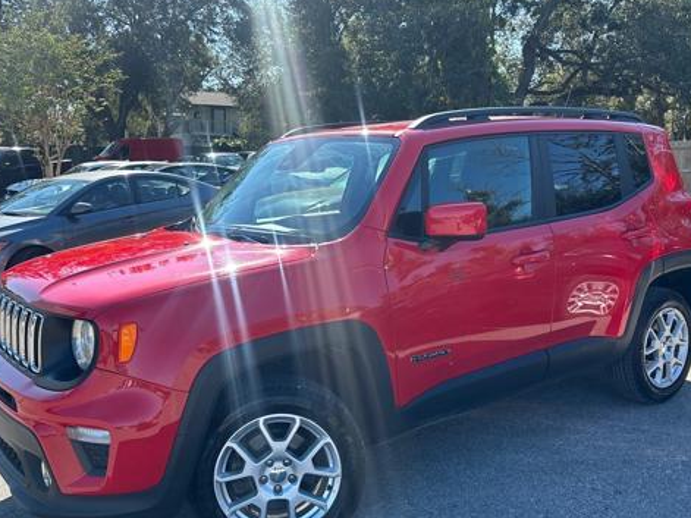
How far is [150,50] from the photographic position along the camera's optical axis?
31.8 metres

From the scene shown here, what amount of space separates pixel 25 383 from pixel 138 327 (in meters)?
0.62

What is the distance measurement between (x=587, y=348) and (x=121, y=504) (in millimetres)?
2780

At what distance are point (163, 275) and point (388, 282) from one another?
3.34 feet

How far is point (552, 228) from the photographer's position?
3.98m

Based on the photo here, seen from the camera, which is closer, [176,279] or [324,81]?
[176,279]

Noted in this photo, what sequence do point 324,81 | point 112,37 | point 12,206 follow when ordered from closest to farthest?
point 12,206
point 324,81
point 112,37

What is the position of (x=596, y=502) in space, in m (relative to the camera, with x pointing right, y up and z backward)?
(1.25, -1.22, -3.54)

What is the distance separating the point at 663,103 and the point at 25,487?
2970cm

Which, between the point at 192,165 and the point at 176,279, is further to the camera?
the point at 192,165

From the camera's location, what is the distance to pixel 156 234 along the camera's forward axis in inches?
167

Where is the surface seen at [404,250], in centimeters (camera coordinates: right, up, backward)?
(28, 4, -335)

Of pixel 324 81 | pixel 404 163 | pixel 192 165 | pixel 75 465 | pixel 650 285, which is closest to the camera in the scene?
pixel 75 465

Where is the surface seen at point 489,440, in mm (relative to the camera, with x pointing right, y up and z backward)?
(865, -1097, -4255)

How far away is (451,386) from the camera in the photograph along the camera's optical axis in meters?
3.57

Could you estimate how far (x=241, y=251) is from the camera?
10.9 ft

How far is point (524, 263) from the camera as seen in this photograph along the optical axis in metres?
3.80

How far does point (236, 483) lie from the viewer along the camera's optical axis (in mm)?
3065

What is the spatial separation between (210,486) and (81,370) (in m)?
0.72

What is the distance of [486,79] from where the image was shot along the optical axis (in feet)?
74.0

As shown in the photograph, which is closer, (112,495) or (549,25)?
(112,495)

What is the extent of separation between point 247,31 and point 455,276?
30.6 m

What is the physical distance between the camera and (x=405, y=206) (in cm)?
344
